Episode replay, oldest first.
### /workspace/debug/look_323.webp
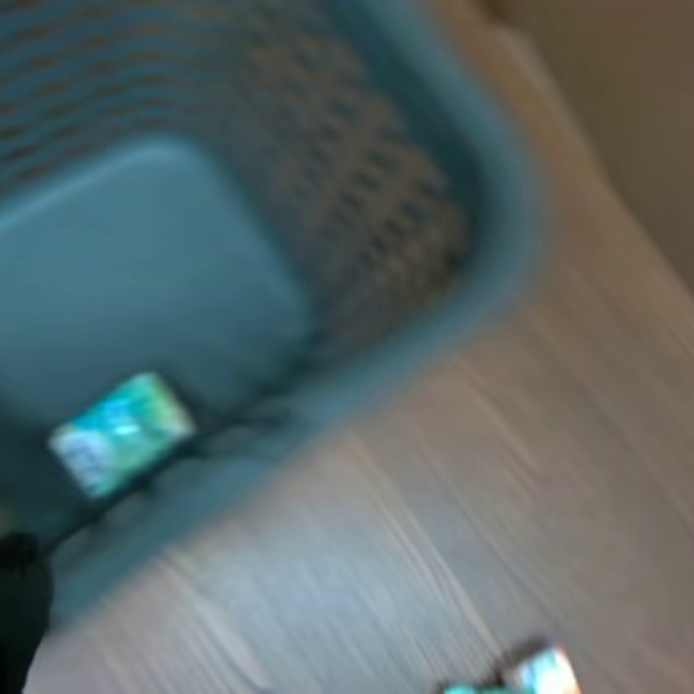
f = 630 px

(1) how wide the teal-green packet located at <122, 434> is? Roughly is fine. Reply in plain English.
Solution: 59 mm wide.
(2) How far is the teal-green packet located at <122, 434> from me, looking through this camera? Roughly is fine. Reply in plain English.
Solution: Around 427 mm.
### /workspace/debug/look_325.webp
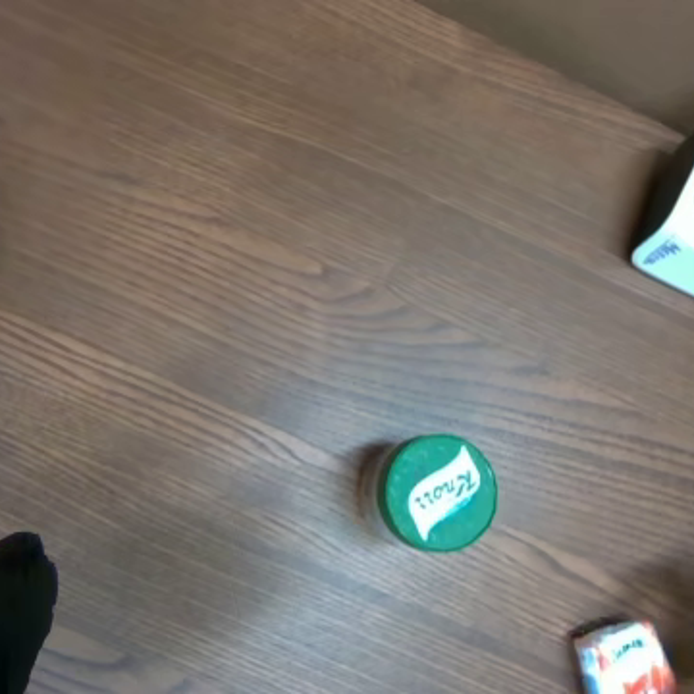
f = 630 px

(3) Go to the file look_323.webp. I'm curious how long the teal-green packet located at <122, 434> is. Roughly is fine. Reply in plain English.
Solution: Maybe 86 mm.
